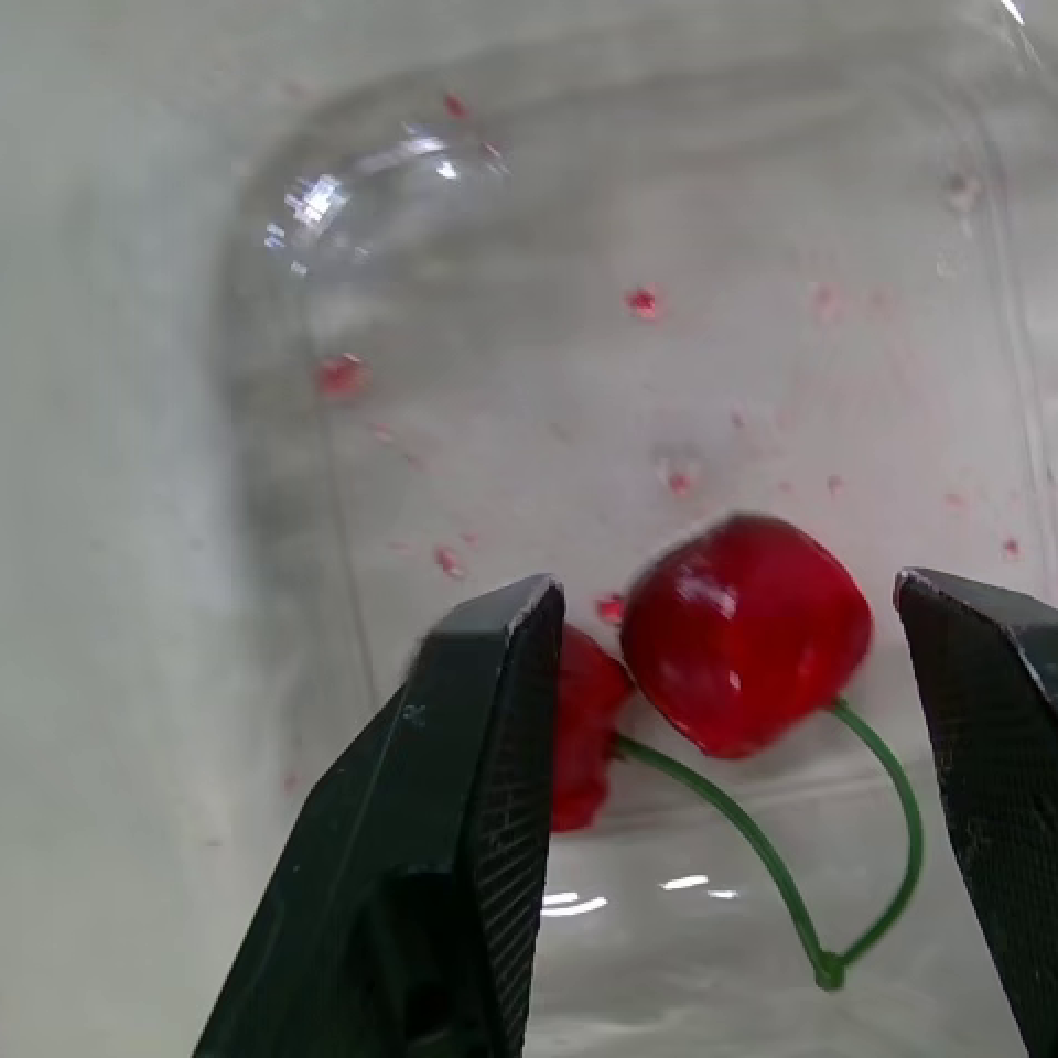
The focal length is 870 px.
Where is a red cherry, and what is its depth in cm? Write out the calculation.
Location: (746, 633)
Opposite edges: (647, 696), (842, 566)
Apparent size = √((842 − 647)² + (696 − 566)²) = 234 px
True size ≈ 3.2 cm
Depth = focal length × true size / apparent size = 870 × 3.2 / 234 = 11.9 cm
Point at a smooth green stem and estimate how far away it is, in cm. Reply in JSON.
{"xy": [827, 968], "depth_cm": 12.0}
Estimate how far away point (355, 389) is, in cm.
12.2
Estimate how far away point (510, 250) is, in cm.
12.1
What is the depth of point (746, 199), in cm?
11.9
